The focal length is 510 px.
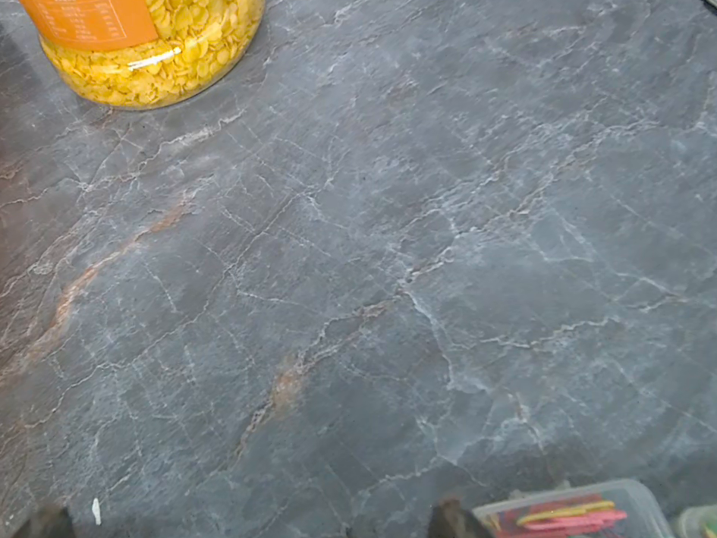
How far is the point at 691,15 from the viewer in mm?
284

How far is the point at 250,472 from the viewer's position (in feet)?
0.621

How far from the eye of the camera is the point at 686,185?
0.241m

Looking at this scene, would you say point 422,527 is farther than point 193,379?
No

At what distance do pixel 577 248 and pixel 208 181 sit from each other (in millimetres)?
166

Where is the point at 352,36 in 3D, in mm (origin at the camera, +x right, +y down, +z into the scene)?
(-6, -125, 291)

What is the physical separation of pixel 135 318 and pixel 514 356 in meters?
0.157

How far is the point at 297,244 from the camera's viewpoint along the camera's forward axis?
232 mm

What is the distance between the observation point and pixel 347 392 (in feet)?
0.666

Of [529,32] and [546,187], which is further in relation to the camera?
[529,32]

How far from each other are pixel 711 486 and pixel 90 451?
0.705ft

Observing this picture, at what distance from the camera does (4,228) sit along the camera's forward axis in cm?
23.9

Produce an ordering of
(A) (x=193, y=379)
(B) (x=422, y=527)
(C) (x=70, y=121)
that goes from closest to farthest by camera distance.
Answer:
(B) (x=422, y=527) < (A) (x=193, y=379) < (C) (x=70, y=121)

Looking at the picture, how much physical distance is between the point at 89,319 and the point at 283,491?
0.370ft

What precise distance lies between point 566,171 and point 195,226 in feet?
0.554

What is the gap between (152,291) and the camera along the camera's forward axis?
0.729 ft

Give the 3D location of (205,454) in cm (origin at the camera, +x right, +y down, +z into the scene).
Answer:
(-6.0, 6.6, 19.2)

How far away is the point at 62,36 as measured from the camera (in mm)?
225

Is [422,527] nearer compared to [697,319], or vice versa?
[422,527]

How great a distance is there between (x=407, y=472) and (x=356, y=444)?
0.019 m

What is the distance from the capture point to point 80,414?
198mm

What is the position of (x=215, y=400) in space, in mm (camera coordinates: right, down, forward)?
(-59, 49, 201)

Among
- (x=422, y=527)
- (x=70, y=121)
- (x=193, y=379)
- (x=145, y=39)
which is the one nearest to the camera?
(x=422, y=527)
